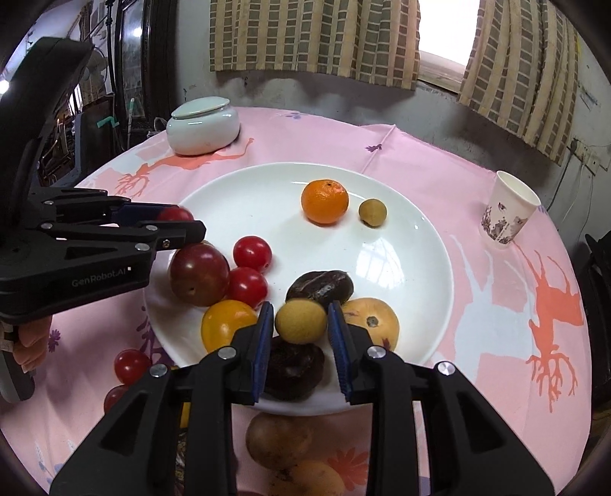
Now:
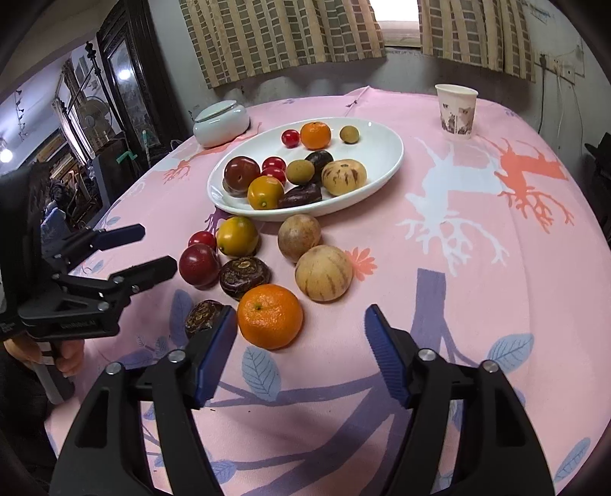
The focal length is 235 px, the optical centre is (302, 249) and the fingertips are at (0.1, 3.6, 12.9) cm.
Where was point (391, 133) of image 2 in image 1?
[431, 233]
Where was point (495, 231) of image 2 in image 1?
[508, 417]
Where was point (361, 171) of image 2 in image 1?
[393, 333]
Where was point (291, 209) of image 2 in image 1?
[272, 405]
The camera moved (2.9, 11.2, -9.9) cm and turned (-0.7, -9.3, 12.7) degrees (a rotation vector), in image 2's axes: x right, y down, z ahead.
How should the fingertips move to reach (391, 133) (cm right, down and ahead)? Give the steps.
In image 1: (431, 233)
Lens distortion: significant, but it mostly cancels in the depth
Without the rotation = (431, 233) rotated by (0.7, 9.3, -12.7) degrees = (478, 193)
Shift in x = 478 - 391 = 87 px
Pixels from centre = 478 - 302 = 176 px
Depth = (focal length * move right - pixels from centre * move ahead) / shift = (235 * 2.9 - 176 * (-9.9)) / 87 = (681.5 - (-1742.4)) / 87 = 2423.9 / 87 = 27.9 cm
Right of the camera ≈ 12.1 cm
Down from the camera ≈ -16.0 cm
Offset = (right, down, depth) - fingertips = (12.1, -16.0, 27.9) - (0.1, 3.6, 12.9) = (12.0, -19.6, 15.0) cm
Between the fingers? no
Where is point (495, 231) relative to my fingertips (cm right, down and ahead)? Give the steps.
In image 1: (508, 417)
Lens distortion: too large to triangulate
Estimated depth ≈ 16.2 cm
Right of the camera ≈ 17.7 cm
Down from the camera ≈ -1.6 cm
Offset = (right, down, depth) - fingertips = (17.7, -1.6, 16.2) - (0.1, 3.6, 12.9) = (17.6, -5.2, 3.3) cm
Between the fingers? no
